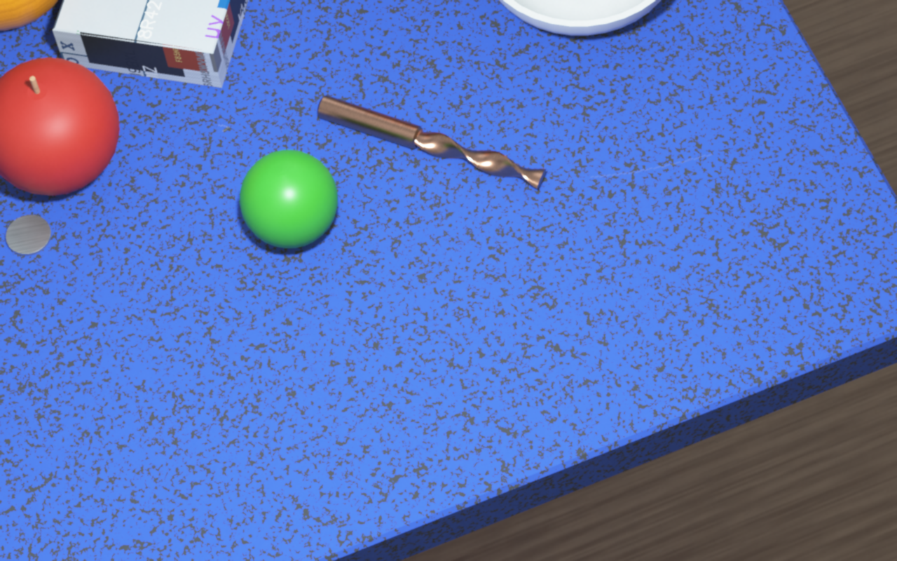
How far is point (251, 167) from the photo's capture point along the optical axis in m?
1.116

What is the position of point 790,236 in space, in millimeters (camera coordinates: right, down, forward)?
(148, -19, 1122)

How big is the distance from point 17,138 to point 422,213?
0.179 m

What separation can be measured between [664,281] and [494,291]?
0.242ft

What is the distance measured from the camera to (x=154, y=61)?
1.170m

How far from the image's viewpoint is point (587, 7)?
1.183 metres

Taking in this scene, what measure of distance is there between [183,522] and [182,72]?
21.9cm

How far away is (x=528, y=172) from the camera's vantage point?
1.136 meters

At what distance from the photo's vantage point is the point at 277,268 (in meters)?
1.131

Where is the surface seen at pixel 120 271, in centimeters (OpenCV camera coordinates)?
(-14.4, -0.4, 113.5)

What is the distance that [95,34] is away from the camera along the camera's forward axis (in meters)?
1.162

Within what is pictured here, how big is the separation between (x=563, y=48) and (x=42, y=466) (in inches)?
11.92

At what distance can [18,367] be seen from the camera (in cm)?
111.5

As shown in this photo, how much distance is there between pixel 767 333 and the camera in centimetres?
109.9

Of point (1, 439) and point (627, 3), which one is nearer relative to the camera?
point (1, 439)

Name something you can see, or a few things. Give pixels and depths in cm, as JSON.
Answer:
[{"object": "coin", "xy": [28, 235], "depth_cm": 114.5}]

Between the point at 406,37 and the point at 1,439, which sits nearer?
the point at 1,439
